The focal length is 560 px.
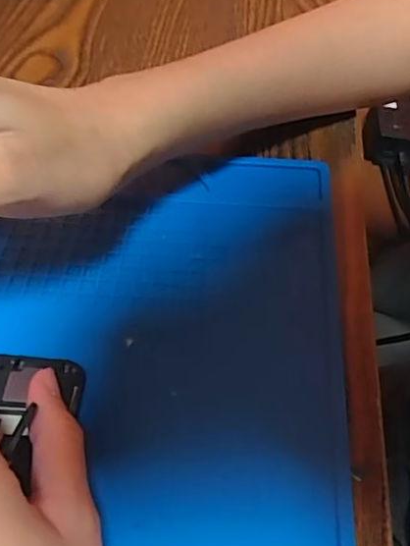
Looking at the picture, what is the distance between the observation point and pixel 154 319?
23.9 cm

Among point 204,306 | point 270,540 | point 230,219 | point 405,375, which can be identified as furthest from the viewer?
point 405,375

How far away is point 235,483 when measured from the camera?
200 millimetres

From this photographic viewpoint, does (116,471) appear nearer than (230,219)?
Yes

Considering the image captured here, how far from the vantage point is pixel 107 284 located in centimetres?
25.1

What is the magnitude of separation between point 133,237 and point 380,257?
1.375 feet

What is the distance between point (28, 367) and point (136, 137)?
0.098m

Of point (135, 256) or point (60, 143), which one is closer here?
point (60, 143)

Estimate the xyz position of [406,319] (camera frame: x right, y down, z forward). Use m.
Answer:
(0.213, 0.049, 0.592)

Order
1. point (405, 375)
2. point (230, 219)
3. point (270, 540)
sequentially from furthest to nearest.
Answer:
point (405, 375) > point (230, 219) > point (270, 540)

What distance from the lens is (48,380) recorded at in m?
0.205

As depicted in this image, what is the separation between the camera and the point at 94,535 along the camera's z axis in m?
0.168

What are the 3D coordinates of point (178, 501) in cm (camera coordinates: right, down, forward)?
(-0.9, 7.9, 19.6)

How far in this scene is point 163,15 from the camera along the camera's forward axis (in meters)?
0.393

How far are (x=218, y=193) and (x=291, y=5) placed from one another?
19.2 centimetres

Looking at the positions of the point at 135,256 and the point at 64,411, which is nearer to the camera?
the point at 64,411

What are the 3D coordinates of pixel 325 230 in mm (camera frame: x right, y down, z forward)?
(58, -21, 270)

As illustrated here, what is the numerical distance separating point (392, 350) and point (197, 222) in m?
0.399

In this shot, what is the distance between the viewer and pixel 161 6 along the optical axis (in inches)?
15.72

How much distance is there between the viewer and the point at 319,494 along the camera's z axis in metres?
0.197

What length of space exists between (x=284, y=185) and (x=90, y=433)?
15.6 centimetres

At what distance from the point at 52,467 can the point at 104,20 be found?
0.317 m

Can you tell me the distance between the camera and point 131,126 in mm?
218
